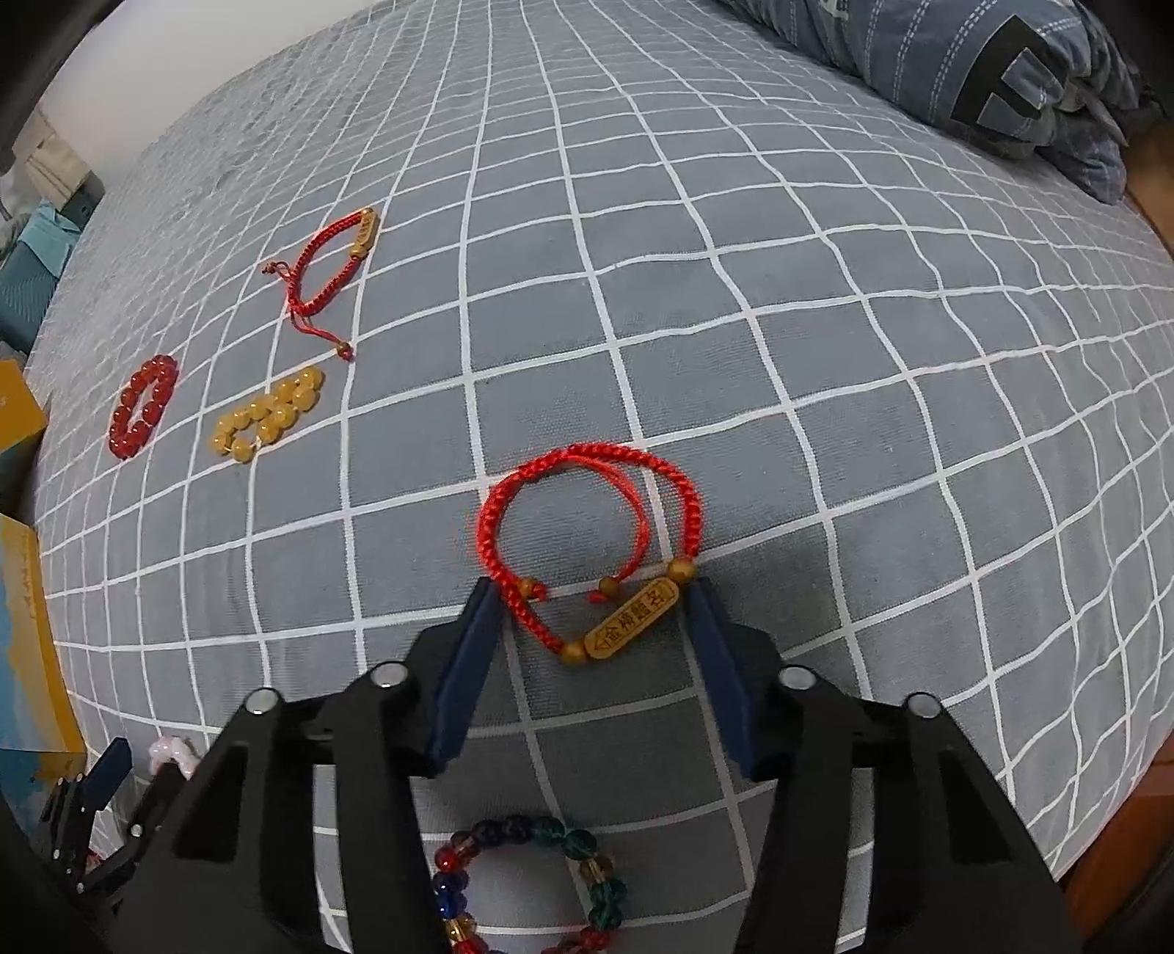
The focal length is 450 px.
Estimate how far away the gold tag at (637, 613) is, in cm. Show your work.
Real size ≈ 3.0 cm
Opposite edges: (588, 655), (674, 583)
Size in pixels = √((674 − 588)² + (655 − 583)²) = 112 px
Distance = focal length × real size / size in pixels = 450 × 3.0 / 112 = 12.1 cm
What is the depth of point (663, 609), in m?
0.115
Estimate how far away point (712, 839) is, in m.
0.095
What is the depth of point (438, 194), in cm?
19.3
